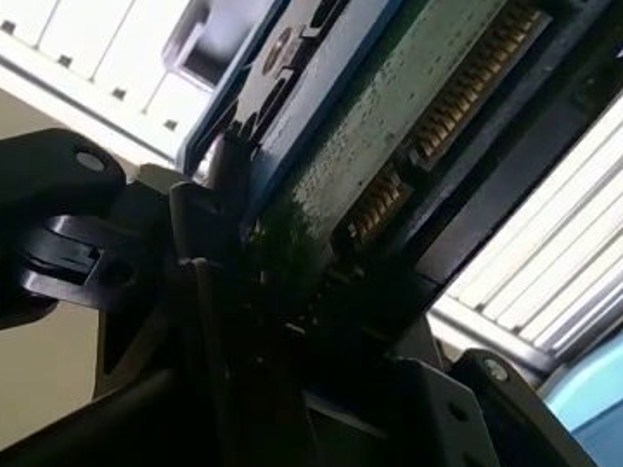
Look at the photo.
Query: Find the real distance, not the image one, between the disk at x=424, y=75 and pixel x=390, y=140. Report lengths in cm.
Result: 1 centimeter
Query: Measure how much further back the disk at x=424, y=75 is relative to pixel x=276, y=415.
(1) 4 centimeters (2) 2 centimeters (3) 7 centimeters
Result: 2
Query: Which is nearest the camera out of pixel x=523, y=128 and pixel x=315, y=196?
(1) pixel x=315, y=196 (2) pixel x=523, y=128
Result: 2
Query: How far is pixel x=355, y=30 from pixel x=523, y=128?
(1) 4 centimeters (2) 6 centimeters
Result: 1
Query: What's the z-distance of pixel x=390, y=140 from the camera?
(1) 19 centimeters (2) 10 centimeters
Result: 2
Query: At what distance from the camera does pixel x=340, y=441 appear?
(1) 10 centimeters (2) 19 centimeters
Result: 1
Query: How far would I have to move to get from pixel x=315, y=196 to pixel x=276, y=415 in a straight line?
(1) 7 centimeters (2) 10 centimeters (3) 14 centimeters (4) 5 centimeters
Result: 4
